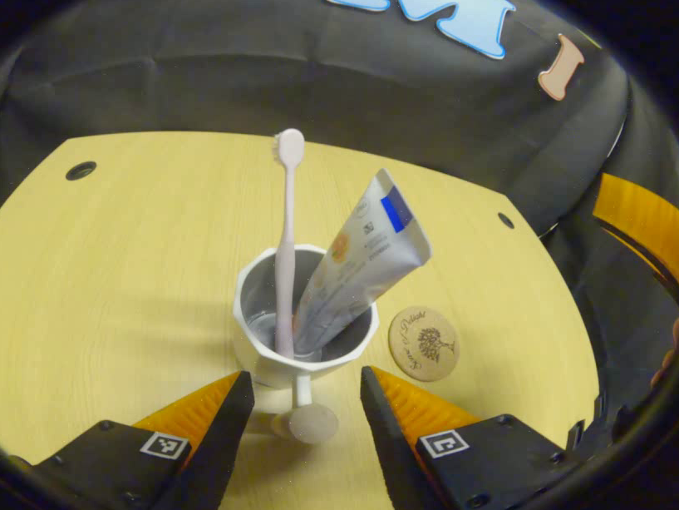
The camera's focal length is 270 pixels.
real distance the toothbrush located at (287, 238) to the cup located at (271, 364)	73 millimetres
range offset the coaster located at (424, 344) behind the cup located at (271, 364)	136 millimetres
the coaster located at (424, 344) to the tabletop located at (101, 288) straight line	334 millimetres
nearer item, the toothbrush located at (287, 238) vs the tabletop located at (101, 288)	the toothbrush
